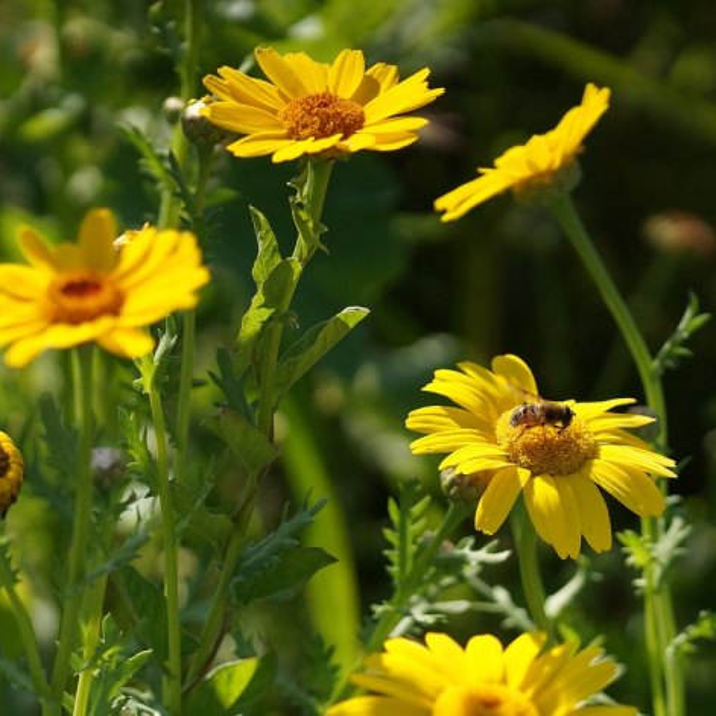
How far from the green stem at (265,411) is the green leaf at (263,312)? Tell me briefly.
Straight line: 1.9cm.
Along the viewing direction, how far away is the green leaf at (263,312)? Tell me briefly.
I'd estimate 42.9cm.
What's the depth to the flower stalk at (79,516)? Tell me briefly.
40.2cm or so.
